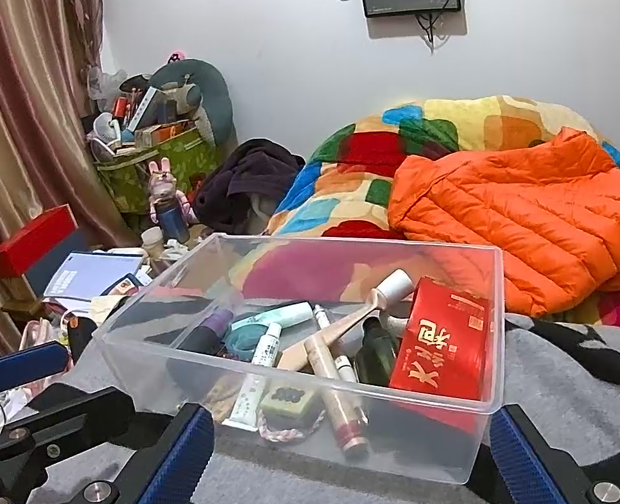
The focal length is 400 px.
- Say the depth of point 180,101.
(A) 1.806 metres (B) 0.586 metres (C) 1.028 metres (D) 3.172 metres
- A
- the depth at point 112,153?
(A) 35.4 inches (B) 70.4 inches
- B
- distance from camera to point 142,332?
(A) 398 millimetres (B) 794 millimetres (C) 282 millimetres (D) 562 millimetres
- C
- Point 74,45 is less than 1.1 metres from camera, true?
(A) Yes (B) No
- B
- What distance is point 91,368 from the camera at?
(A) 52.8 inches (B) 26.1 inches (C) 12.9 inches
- C
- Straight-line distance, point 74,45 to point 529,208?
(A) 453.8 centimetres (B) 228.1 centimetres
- B
